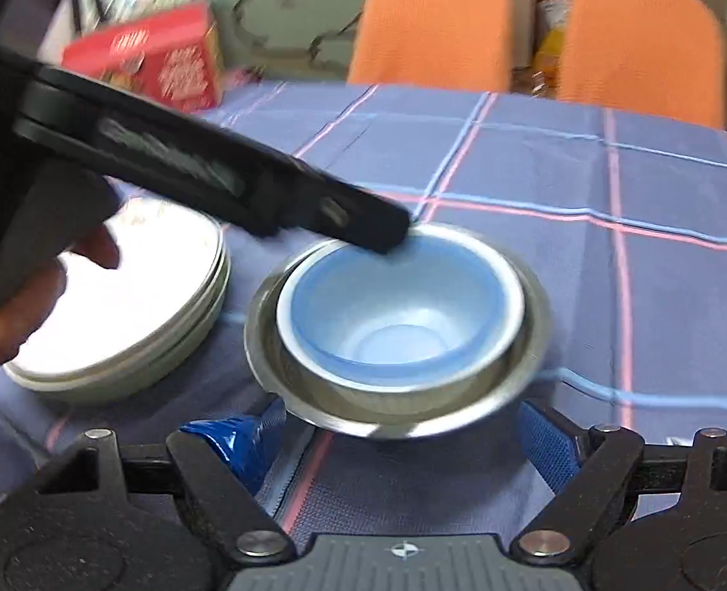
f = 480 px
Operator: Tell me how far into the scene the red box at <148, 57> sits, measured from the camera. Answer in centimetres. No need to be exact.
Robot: 56 centimetres
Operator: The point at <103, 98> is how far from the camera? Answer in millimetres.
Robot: 90 millimetres
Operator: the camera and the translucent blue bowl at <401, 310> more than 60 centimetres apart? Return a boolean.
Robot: false
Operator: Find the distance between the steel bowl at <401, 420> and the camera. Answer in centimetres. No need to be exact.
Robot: 18 centimetres
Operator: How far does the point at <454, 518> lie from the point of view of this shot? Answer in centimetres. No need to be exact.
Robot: 19 centimetres
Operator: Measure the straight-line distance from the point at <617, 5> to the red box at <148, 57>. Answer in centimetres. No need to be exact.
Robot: 89 centimetres
